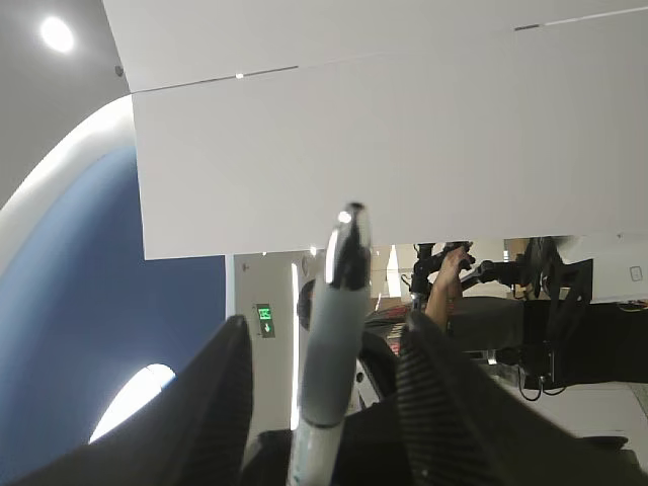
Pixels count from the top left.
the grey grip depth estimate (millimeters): 106
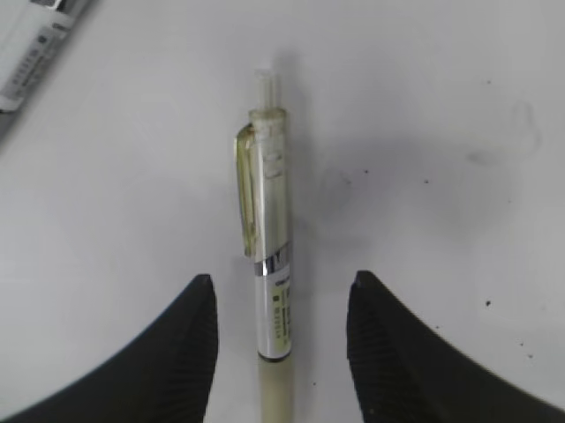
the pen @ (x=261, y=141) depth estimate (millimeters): 125
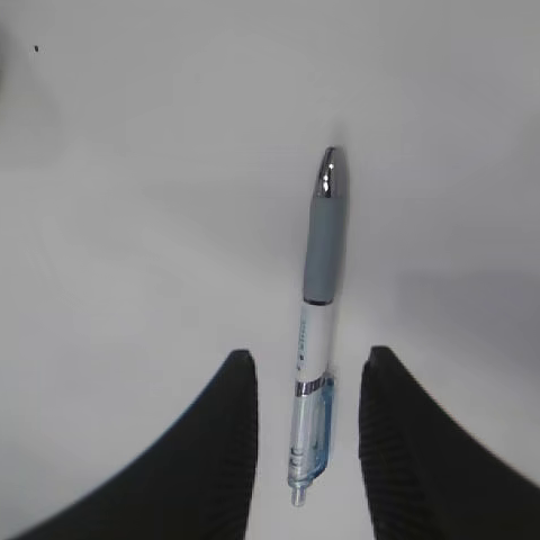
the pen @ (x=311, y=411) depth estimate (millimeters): 214
